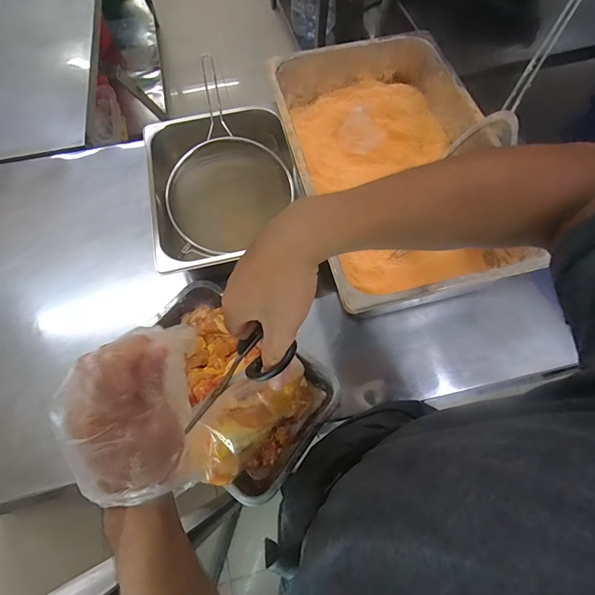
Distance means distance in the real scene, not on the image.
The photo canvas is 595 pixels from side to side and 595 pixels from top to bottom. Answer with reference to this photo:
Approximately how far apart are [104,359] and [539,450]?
0.276 meters

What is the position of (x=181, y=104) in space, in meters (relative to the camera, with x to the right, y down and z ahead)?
(-0.707, -1.179, 2.160)

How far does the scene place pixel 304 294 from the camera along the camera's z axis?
0.937ft

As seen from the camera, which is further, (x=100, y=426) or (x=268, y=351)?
(x=268, y=351)

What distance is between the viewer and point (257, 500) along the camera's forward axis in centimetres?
47.2

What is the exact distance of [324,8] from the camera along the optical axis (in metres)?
1.471

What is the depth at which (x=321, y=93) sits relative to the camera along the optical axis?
719 millimetres

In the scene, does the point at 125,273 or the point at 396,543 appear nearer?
the point at 396,543

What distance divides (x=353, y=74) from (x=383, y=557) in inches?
30.81

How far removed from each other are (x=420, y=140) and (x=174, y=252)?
52.7cm

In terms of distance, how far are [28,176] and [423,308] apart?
830mm

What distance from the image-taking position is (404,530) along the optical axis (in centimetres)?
22.8

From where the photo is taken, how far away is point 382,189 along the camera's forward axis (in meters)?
0.256

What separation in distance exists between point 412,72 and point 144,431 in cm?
78.9

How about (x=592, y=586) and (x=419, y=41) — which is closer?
(x=592, y=586)

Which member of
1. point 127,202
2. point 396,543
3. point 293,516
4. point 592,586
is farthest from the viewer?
point 127,202

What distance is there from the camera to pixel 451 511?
8.18 inches

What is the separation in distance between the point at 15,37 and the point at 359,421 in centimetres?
155.3

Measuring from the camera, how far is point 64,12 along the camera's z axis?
3.683 ft

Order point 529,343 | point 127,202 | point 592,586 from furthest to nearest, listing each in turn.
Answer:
1. point 127,202
2. point 529,343
3. point 592,586

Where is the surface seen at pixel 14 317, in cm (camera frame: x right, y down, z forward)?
(-50.2, 3.5, 62.7)

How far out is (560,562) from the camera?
0.156 metres

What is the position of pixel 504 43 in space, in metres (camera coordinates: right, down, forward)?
(0.620, -0.759, 1.057)
